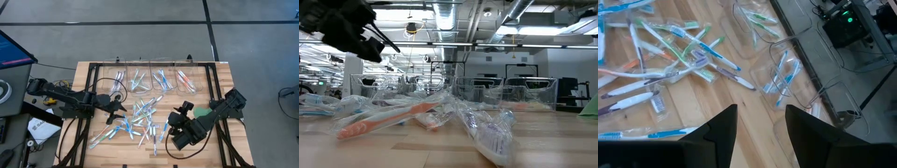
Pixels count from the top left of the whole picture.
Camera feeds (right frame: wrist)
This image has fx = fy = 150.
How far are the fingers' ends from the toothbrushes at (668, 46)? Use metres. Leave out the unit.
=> 0.291
